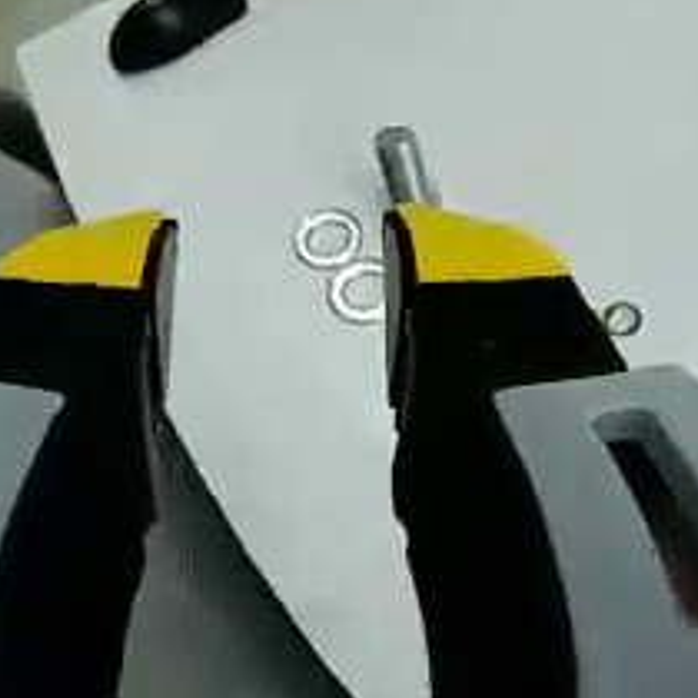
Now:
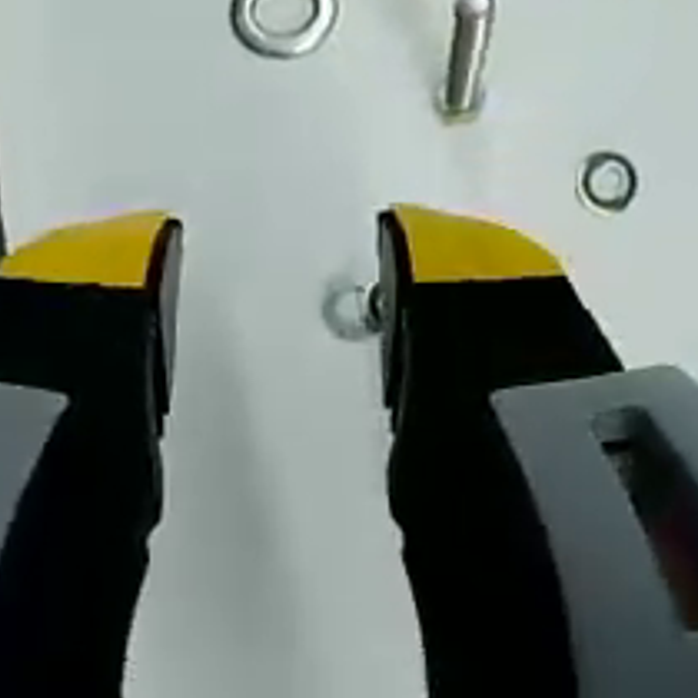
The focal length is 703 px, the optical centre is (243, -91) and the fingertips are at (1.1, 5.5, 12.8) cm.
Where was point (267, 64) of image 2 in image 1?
[362, 330]
